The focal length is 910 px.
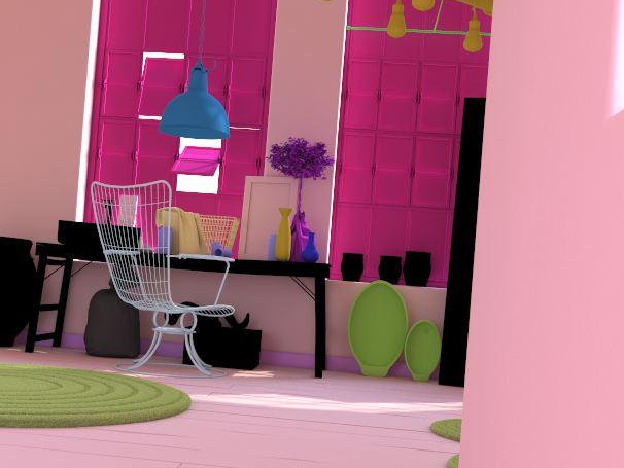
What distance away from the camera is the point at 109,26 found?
25.0 feet

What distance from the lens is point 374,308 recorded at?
279 inches

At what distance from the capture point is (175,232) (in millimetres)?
6841

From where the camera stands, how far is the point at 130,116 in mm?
7544

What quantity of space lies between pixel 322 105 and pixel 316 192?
27.2 inches

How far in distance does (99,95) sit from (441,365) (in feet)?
11.6

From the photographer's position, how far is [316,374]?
645 centimetres

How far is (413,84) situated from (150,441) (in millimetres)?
4630

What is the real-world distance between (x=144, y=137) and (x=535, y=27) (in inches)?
234

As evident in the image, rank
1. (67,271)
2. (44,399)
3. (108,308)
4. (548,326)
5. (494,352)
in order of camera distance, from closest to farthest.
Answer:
(548,326) → (494,352) → (44,399) → (108,308) → (67,271)

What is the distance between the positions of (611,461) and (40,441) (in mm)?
2676

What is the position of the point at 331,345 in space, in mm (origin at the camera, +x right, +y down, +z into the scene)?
(148, 871, 7136)

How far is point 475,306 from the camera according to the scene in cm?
252

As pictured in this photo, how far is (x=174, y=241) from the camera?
22.4ft

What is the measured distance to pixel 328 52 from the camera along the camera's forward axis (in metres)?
7.27

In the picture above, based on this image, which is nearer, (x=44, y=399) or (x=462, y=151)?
(x=44, y=399)

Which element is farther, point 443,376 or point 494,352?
point 443,376

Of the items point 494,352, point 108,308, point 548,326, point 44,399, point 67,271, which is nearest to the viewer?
point 548,326

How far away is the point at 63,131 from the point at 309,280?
2338 millimetres

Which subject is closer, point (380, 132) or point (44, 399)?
point (44, 399)

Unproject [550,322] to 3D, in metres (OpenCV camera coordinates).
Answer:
(0.39, 0.14, 1.51)

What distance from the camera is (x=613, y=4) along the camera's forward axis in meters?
1.27

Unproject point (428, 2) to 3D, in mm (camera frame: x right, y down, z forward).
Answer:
(519, -1032, 4155)
